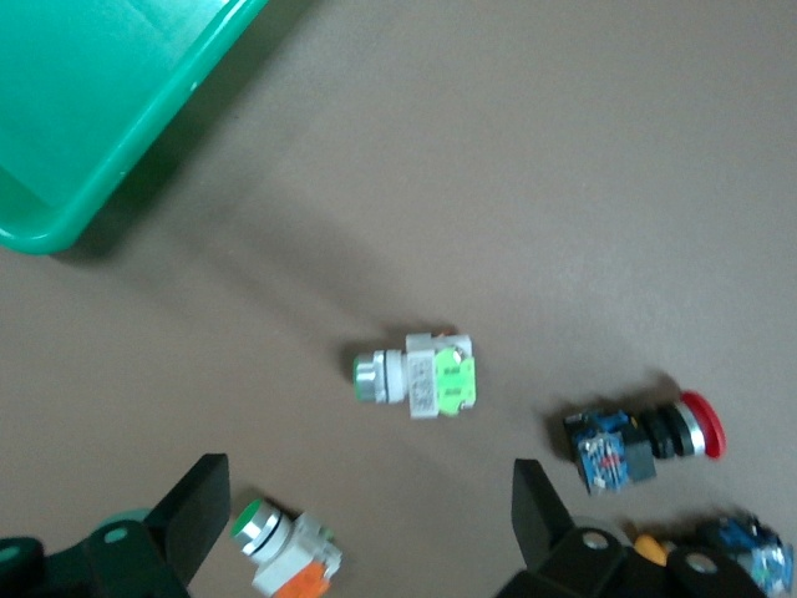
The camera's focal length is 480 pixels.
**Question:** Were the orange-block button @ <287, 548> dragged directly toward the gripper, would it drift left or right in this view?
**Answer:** Right

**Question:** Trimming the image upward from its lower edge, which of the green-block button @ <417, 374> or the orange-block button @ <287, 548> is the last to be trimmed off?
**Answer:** The green-block button

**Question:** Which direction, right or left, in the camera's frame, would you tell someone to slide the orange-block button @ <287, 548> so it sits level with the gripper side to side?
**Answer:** Right

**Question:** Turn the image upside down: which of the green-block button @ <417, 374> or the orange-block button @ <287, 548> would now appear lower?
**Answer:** The green-block button

